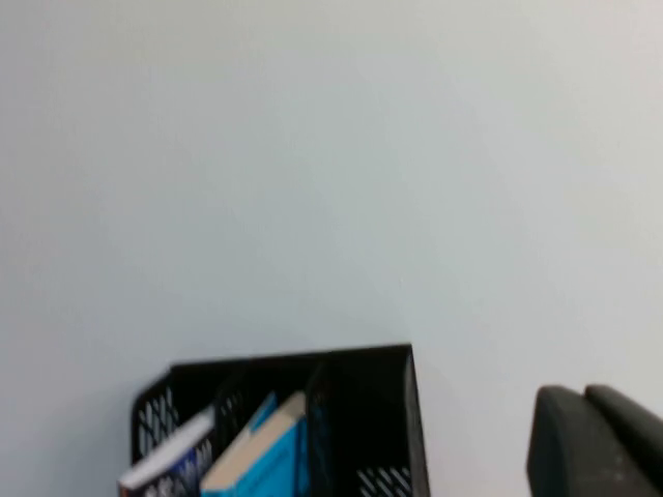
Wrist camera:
The camera is separated from the spot at x=582, y=316 by 594 mm.
By my estimate, the spot at x=211, y=433 is 545 mm from the camera.
The z-distance from the camera to the spot at x=508, y=310 is 601 mm.
The spot at x=653, y=97 appears at a camera distance of 568 mm.
